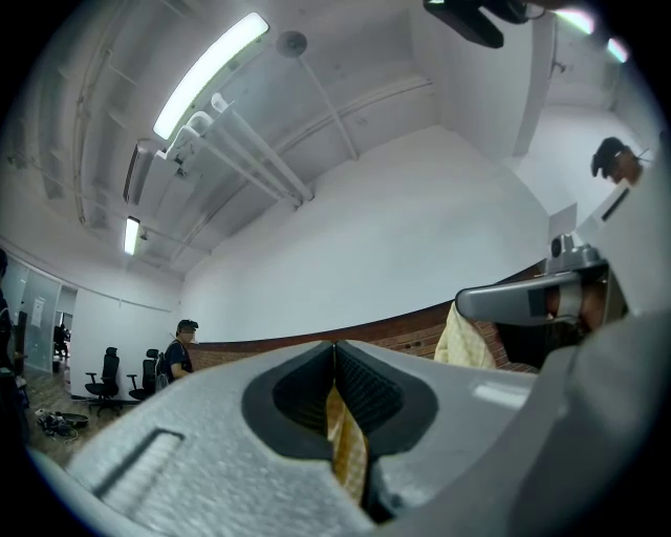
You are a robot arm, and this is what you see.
Question: the spot at (347,201) or the spot at (261,207) nearer to camera
Answer: The spot at (347,201)

Question: For this image, determine the depth of the spot at (230,138).
Answer: 0.91m

Question: How far is the spot at (444,254) from where the picture was taken?
Answer: 0.94m

